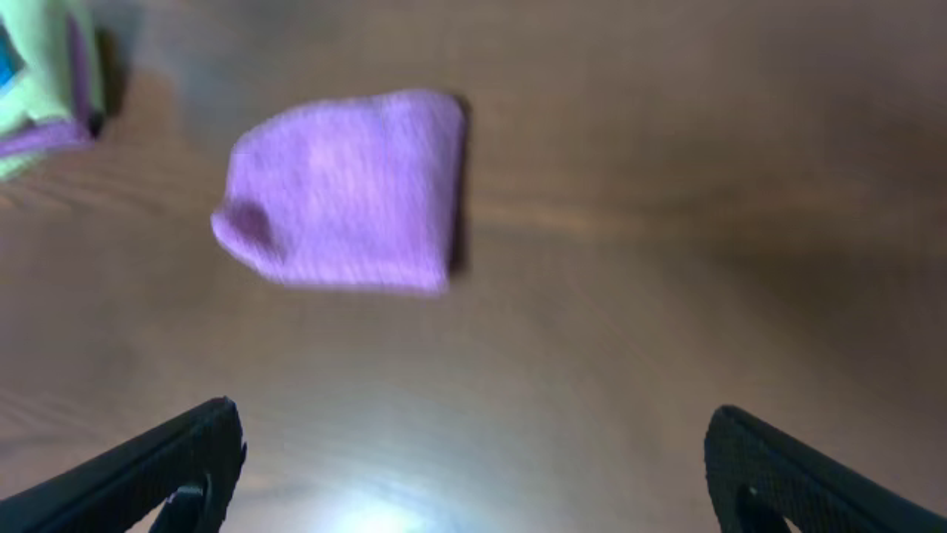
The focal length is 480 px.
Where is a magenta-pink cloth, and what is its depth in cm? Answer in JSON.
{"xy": [333, 216], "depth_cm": 31.6}
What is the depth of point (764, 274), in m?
0.274
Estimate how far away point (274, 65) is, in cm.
41.7
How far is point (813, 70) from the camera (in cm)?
30.1
